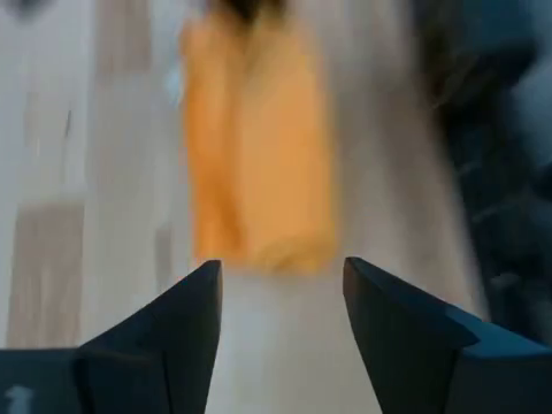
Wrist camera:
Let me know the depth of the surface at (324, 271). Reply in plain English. It's roughly 0.168 m from the lens.
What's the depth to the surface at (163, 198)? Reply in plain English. About 0.190 m.
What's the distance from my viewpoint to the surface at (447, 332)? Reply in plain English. The camera is 0.065 m from the surface at (447, 332).
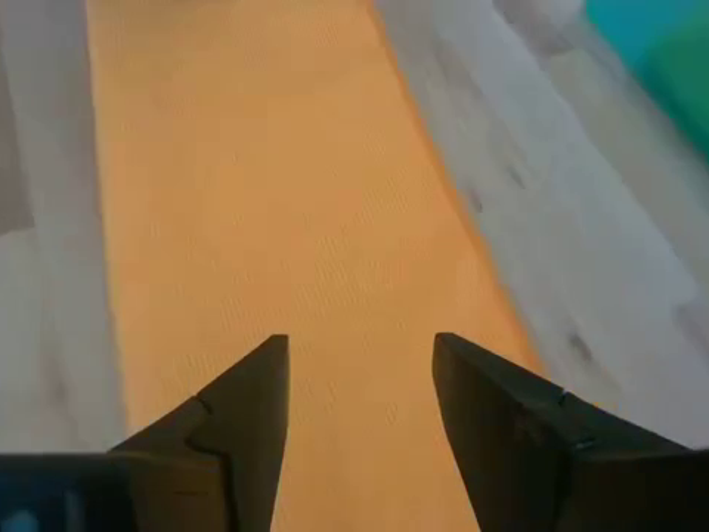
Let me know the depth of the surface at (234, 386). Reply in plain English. It's roughly 0.075 m from the lens.
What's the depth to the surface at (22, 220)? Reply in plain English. About 0.178 m.
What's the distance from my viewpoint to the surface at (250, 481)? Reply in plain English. The camera is 0.066 m from the surface at (250, 481).
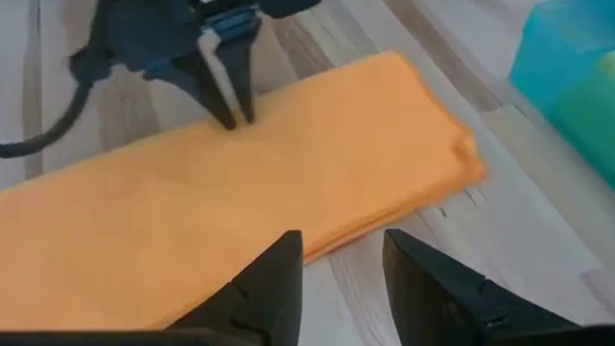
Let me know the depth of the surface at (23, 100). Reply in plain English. It's roughly 0.344 m from the lens.
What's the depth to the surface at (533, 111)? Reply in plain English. About 0.361 m.
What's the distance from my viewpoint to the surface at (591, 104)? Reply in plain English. The camera is 0.313 m from the surface at (591, 104).
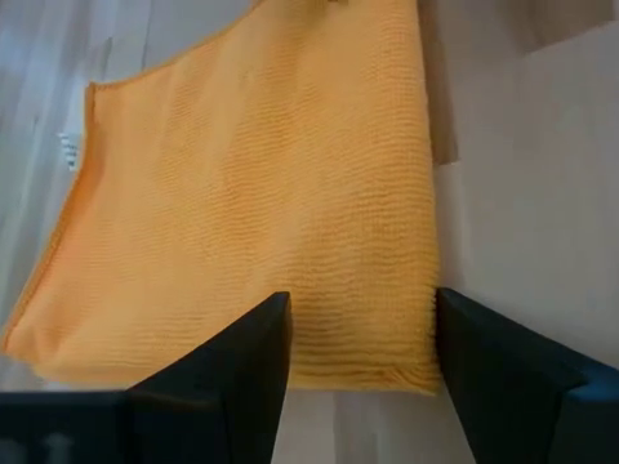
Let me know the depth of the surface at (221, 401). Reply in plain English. It's roughly 0.056 m from the lens.
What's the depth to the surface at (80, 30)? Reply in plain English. About 0.305 m.
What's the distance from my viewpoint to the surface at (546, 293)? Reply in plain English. The camera is 0.091 m from the surface at (546, 293).
